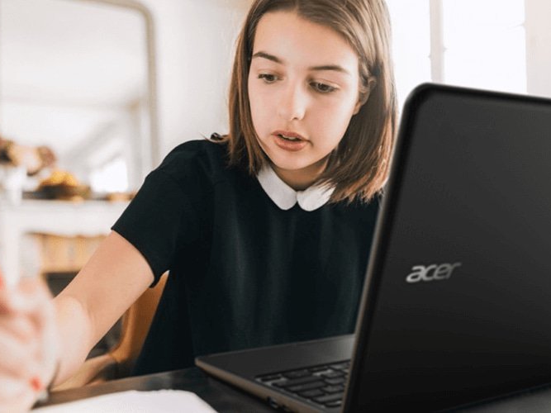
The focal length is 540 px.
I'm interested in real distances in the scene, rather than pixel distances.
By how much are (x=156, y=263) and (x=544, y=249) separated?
1.66ft

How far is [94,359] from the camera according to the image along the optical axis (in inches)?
31.7

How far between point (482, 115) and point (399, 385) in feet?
0.57

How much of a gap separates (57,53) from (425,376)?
300cm

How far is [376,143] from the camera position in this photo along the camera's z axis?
1044 mm

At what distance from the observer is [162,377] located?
20.6 inches

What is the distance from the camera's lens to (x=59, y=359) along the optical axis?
0.37 metres

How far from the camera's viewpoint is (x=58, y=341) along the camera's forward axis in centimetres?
33

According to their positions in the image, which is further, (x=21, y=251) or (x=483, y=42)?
(x=21, y=251)

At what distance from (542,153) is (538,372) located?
0.61ft

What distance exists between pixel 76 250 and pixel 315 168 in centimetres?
227

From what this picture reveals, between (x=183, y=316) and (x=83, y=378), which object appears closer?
(x=83, y=378)

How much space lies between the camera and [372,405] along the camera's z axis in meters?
0.33

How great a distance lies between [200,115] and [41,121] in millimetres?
952

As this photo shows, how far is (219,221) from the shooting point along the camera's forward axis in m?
0.88

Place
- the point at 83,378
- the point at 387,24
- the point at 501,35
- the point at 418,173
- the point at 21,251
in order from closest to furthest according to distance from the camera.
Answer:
the point at 418,173 < the point at 83,378 < the point at 387,24 < the point at 501,35 < the point at 21,251

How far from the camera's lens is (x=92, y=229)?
2.98 meters

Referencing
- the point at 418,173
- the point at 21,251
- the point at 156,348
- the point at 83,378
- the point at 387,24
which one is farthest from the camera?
the point at 21,251

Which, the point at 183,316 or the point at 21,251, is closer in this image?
the point at 183,316

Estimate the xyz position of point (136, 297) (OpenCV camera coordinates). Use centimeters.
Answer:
(-19, 13, 75)

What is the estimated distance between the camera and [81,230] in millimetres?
2964

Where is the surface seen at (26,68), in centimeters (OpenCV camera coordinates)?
(-131, -72, 283)

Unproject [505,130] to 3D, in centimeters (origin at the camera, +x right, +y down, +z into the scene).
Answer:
(14, -5, 33)
